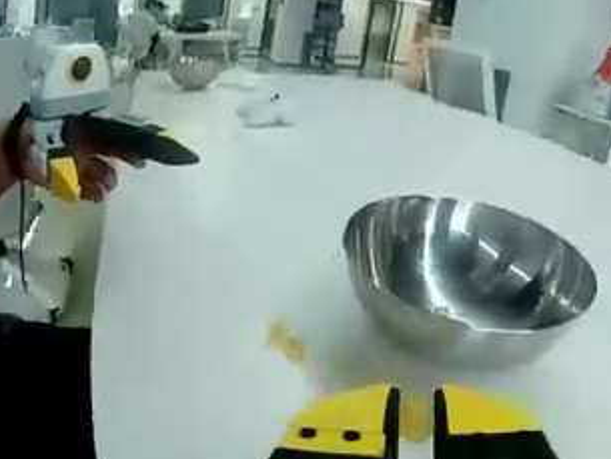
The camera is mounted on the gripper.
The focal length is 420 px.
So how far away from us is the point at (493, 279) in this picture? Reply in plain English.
Around 1.1 ft.
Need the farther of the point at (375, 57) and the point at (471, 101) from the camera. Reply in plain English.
It's the point at (375, 57).
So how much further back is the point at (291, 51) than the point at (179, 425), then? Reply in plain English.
About 19.8 ft further away.
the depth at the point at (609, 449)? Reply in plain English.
Around 0.7 ft.
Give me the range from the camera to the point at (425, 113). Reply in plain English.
Estimated at 4.3 ft.
